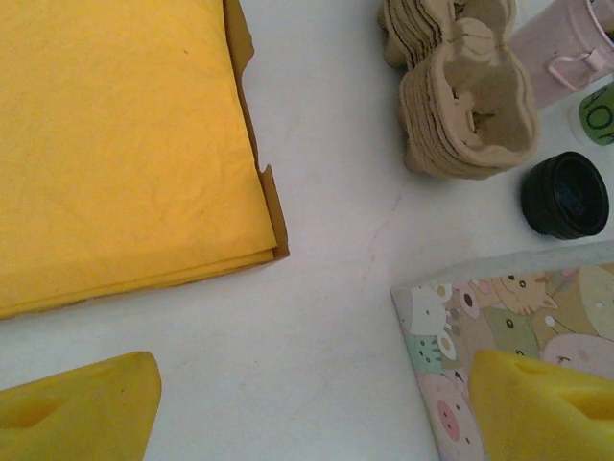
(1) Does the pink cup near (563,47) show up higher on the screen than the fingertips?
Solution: yep
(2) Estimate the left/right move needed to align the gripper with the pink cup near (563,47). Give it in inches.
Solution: right 9.2in
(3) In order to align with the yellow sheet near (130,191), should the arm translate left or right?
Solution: left
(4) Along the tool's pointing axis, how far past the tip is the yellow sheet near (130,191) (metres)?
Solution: around 0.156m
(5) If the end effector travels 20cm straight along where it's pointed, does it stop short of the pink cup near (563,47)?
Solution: yep
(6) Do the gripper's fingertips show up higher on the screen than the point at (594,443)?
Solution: yep
